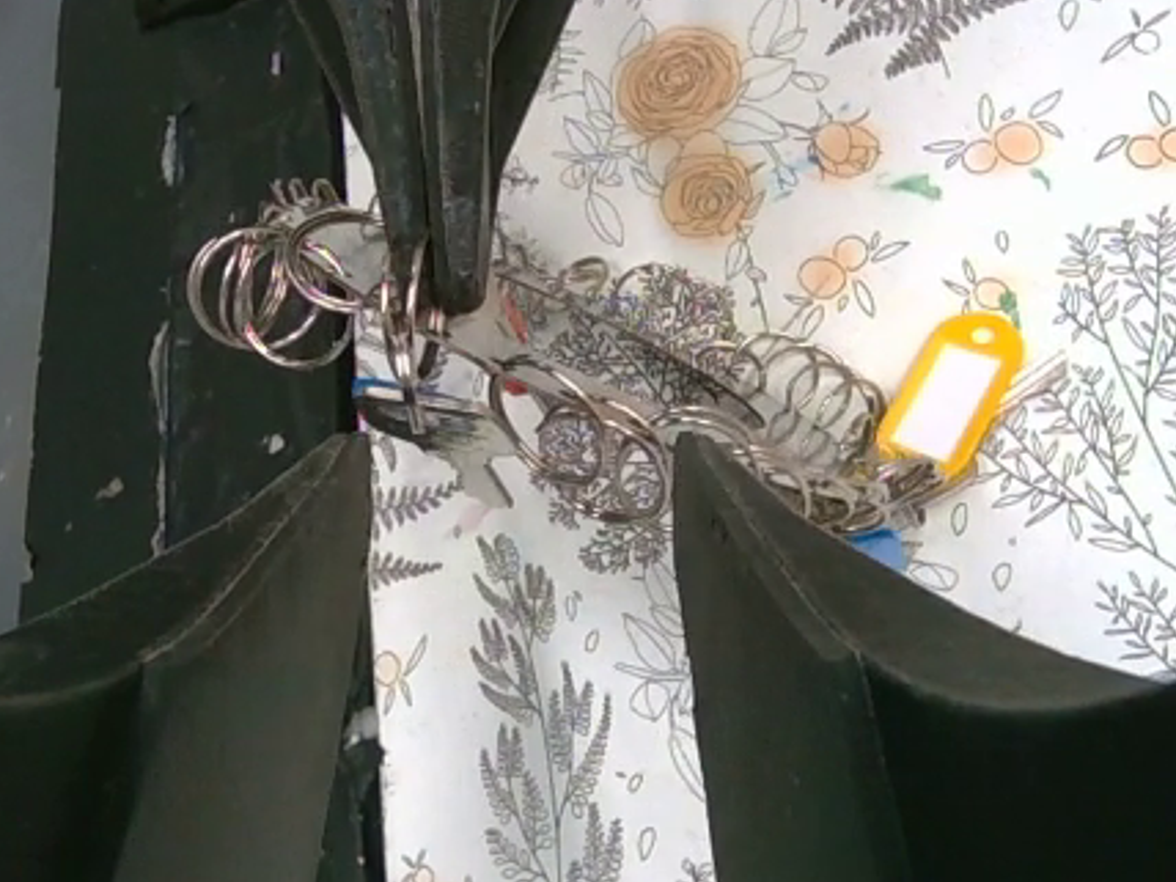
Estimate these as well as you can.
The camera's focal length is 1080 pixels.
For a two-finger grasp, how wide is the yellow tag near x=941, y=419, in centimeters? 2.2 cm.
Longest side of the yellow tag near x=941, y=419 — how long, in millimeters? 40 mm.
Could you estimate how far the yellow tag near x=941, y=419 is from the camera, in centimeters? 25.5 cm.
